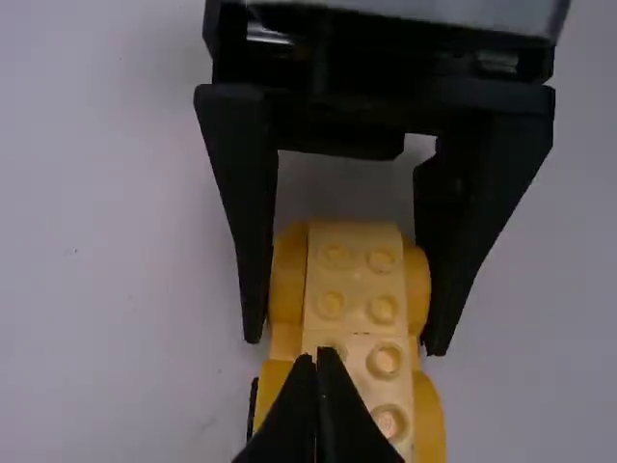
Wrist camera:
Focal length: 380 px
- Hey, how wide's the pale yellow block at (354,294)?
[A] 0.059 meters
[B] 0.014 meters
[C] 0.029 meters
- [C] 0.029 meters
